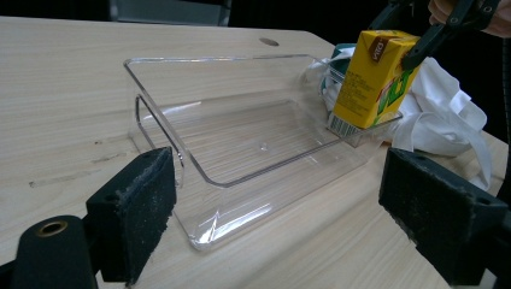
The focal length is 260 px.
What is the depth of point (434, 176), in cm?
7.2
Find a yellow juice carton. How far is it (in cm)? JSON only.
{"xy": [376, 82], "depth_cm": 23.7}
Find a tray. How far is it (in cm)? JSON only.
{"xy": [231, 108], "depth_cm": 35.9}
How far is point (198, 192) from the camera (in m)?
0.168
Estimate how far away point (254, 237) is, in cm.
22.1
